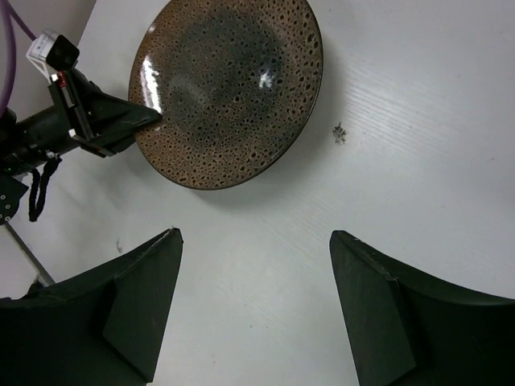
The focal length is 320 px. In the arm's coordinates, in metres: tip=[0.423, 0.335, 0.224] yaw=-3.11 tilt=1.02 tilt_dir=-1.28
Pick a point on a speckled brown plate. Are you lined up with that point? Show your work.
Speckled brown plate: at (229, 68)
Going straight down, the gripper lands at: (334, 231)
Gap right in the picture ≈ -0.104 m
Gap up in the picture ≈ 0.187 m
Picture right, in the arm's axes = (cos(yaw), sin(yaw)) = (cos(-3.11), sin(-3.11)) = (-1.000, -0.032)
Picture up, in the arm's axes = (-sin(yaw), cos(yaw)) = (0.032, -1.000)
Move = gap right × picture right + gap up × picture up = -0.104 × (-1.000, -0.032) + 0.187 × (0.032, -1.000) = (0.110, -0.184) m
Target = tip + move = (0.423, 0.335) + (0.110, -0.184) = (0.533, 0.151) m
Length of the move = √(0.110² + (-0.184)²) = 0.214 m
Lined up (within 0.02 m)? 0.214 ≥ 0.02, so no
